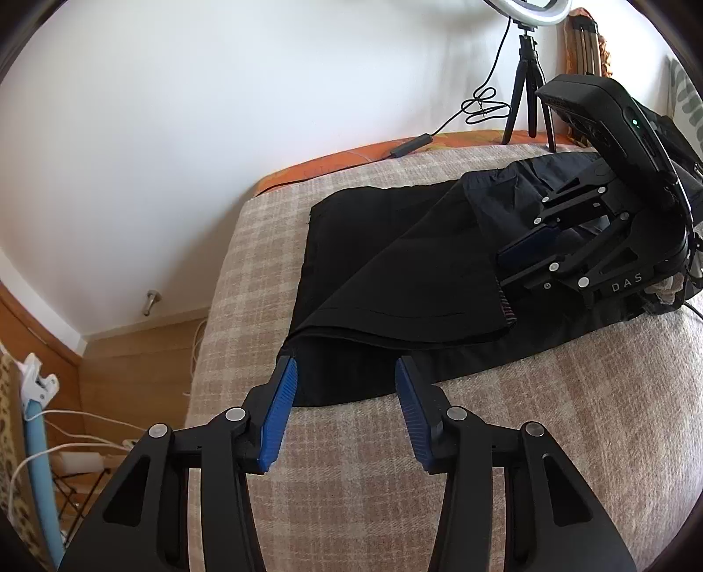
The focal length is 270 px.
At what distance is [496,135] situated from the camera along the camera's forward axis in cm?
37.5

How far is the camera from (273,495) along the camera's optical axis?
134 mm

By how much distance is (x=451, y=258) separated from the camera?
0.651 ft

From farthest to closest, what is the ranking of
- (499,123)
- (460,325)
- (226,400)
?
(499,123), (226,400), (460,325)

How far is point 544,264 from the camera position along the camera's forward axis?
0.449 ft

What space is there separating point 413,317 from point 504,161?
0.294 meters

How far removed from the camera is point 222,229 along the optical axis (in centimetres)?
53.6

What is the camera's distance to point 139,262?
0.572m

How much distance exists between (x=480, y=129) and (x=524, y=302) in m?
0.407

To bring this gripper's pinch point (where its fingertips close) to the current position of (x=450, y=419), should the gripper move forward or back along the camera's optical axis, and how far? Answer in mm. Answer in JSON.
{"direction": "back", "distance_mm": 57}

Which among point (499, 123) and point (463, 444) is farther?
point (499, 123)

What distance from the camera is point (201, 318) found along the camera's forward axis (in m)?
0.761

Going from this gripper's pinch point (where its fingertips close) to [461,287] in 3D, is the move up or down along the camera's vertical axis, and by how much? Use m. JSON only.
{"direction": "up", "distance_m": 0.039}

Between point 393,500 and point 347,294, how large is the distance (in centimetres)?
14.0

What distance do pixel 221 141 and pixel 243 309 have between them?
342 mm

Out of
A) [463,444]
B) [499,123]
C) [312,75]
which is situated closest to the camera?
[463,444]

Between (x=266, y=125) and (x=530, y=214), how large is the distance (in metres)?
0.413

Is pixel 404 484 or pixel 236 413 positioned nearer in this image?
pixel 236 413

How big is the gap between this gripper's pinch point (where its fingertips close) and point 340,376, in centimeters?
4.9

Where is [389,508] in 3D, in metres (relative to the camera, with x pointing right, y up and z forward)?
(0.024, -0.124, 0.117)

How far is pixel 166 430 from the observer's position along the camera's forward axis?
0.062 m

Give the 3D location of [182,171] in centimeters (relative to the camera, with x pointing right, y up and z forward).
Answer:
(-31.7, 23.4, 41.4)

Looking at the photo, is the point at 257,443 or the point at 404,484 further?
the point at 404,484

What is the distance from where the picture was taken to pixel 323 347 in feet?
0.619

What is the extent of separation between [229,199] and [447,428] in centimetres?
54.2

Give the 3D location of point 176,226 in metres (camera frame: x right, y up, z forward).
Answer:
(-0.385, 0.150, 0.509)

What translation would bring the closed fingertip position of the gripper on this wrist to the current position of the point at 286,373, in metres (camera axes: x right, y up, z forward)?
(-0.025, 0.002, -0.026)
